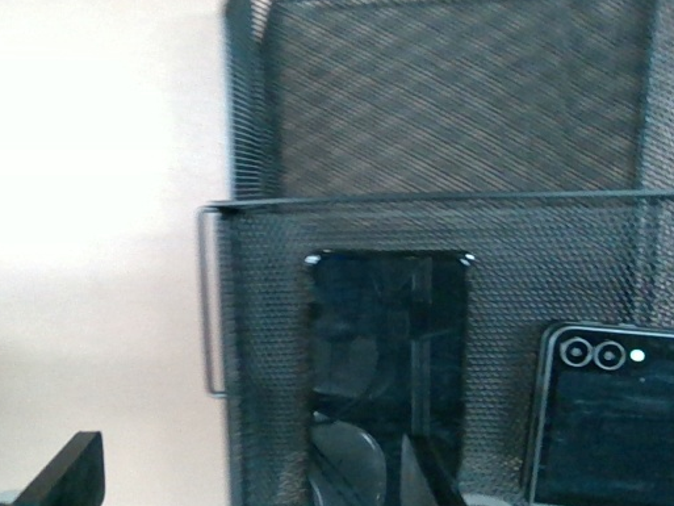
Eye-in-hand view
1. Where's the phone at pixel (619, 434) relative to the claw, left or right?
right
2. How far is the phone at pixel (619, 434) beyond where the jaws currently end, along the gripper axis? No need to be exact.
48 millimeters
